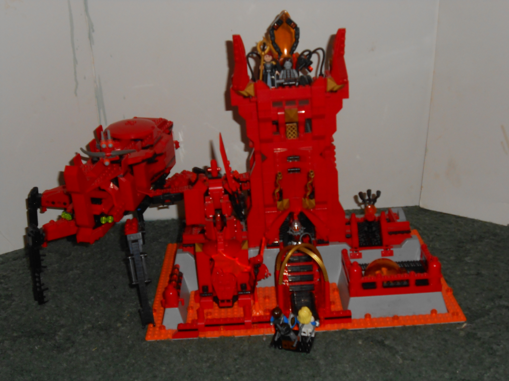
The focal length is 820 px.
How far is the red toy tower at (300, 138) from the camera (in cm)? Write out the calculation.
Opposite edges: (277, 16), (277, 240)
True size ≈ 29.6 cm
Size in the image = 240 - 16 = 224 px
Distance = focal length * true size / size in the image = 820 * 29.6 / 224 = 108.4 cm
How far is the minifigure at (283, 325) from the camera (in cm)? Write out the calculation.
Opposite edges: (278, 307), (278, 348)
True size ≈ 4.8 cm
Size in the image = 348 - 307 = 41 px
Distance = focal length * true size / size in the image = 820 * 4.8 / 41 = 96.0 cm
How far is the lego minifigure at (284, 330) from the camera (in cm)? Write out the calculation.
Opposite edges: (279, 307), (279, 348)
True size ≈ 4.8 cm
Size in the image = 348 - 307 = 41 px
Distance = focal length * true size / size in the image = 820 * 4.8 / 41 = 96.0 cm
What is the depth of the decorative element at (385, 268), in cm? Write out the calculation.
Opposite edges: (364, 273), (406, 271)
True size ≈ 5.3 cm
Size in the image = sqrt((406 - 364)^2 + (273 - 271)^2) = 42 px
Distance = focal length * true size / size in the image = 820 * 5.3 / 42 = 103.5 cm
